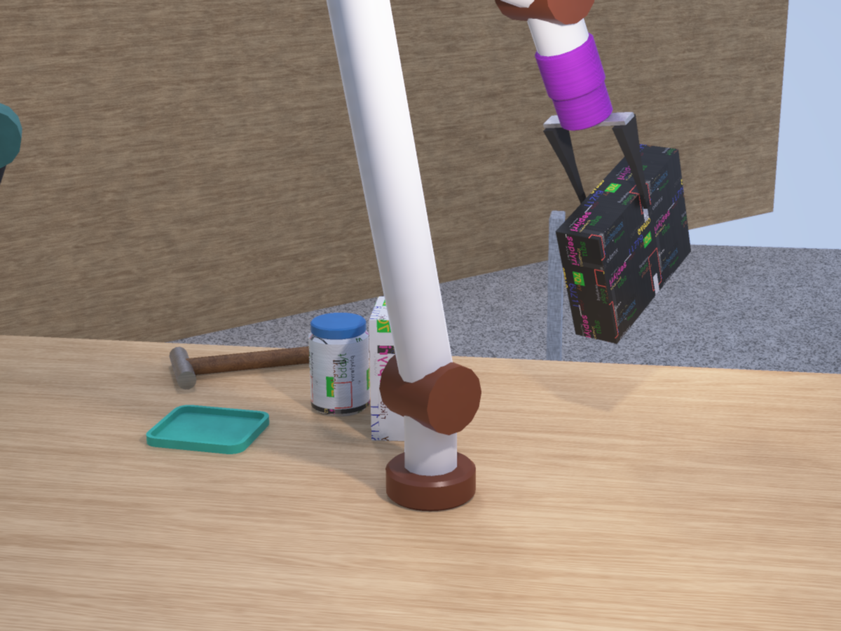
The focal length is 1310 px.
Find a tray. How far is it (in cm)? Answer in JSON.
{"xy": [208, 429], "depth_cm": 167.1}
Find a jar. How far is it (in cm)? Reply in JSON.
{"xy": [339, 364], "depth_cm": 168.8}
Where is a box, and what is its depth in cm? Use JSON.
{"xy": [624, 245], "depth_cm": 153.7}
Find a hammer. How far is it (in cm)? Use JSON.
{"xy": [232, 362], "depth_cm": 187.0}
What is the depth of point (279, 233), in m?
5.043
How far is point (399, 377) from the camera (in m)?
1.439
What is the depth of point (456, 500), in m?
1.449
